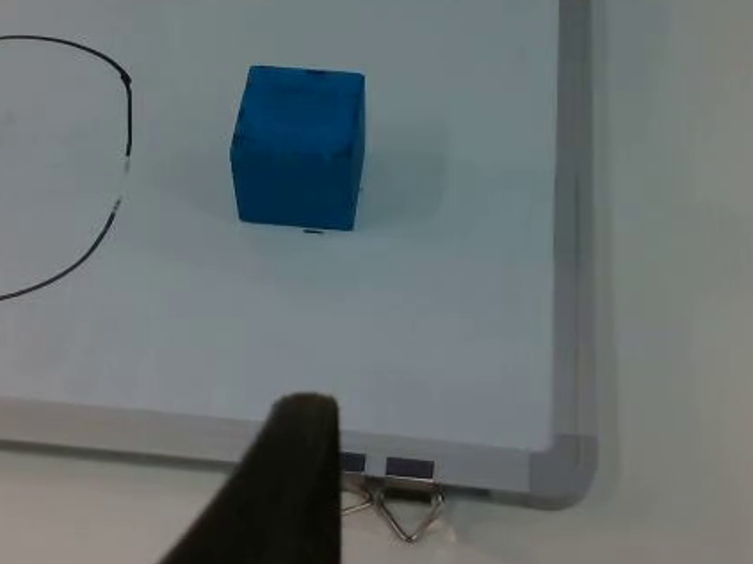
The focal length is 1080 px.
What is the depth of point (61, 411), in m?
0.41
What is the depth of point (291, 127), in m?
0.43
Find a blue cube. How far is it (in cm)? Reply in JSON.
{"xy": [301, 150], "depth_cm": 42.7}
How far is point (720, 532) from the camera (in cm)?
38.7
